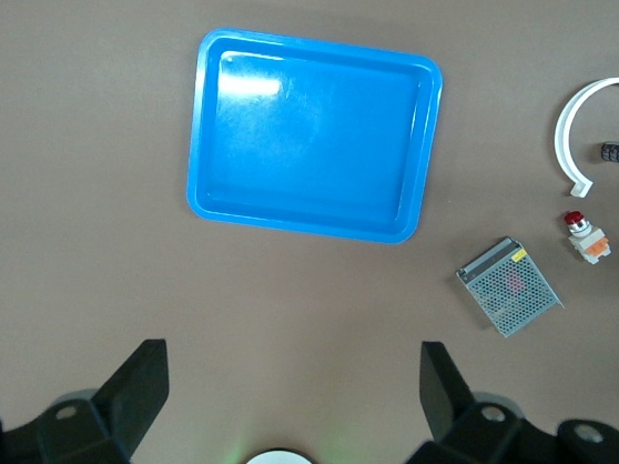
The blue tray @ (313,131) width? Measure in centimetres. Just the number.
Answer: 33.2
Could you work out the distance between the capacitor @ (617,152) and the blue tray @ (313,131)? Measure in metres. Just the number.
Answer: 0.428
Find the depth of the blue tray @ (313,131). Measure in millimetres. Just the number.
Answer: 625
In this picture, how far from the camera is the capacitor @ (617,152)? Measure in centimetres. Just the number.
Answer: 59.7
